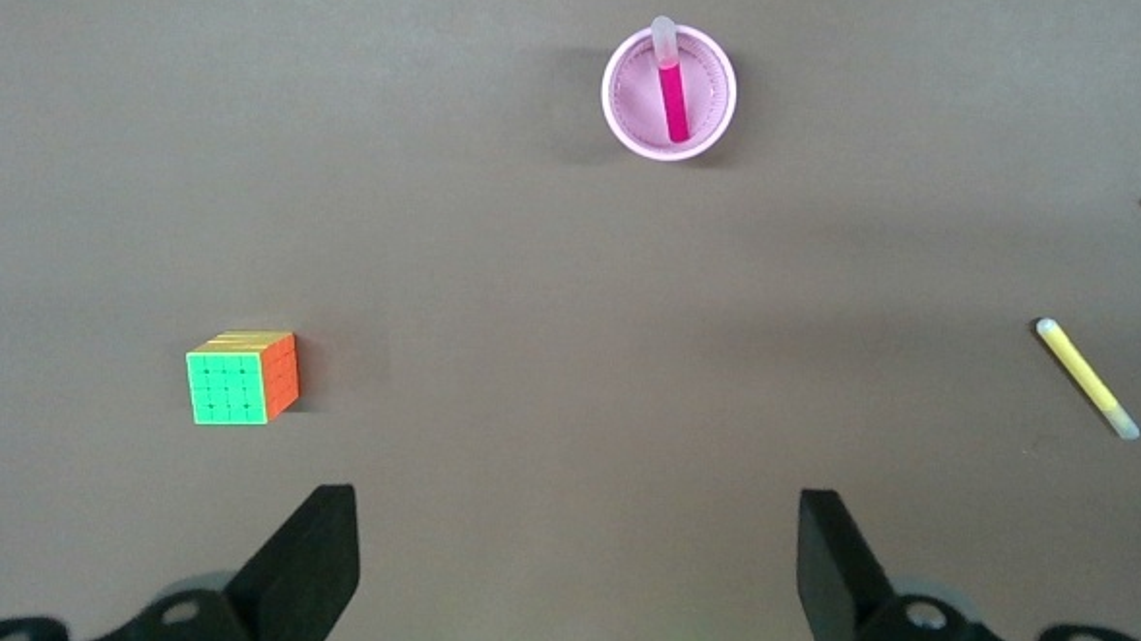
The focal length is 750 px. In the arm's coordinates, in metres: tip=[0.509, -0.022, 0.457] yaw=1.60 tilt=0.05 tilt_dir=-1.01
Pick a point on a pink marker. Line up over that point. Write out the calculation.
Pink marker: at (661, 30)
Spot straight below the gripper: (635, 262)
Gap right in the picture ≈ 0.023 m
Gap up in the picture ≈ 0.167 m
Picture right, in the arm's axes = (cos(yaw), sin(yaw)) = (cos(1.60), sin(1.60)) = (-0.029, 1.000)
Picture up, in the arm's axes = (-sin(yaw), cos(yaw)) = (-1.000, -0.029)
Move = gap right * picture right + gap up * picture up = 0.023 * (-0.029, 1.000) + 0.167 * (-1.000, -0.029) = (-0.168, 0.018) m
Target = tip + move = (0.509, -0.022) + (-0.168, 0.018) = (0.341, -0.004) m
Length of the move = sqrt((-0.168)^2 + 0.018^2) = 0.169 m
Lined up before moving (within 0.02 m)? 0.169 >= 0.02, so no
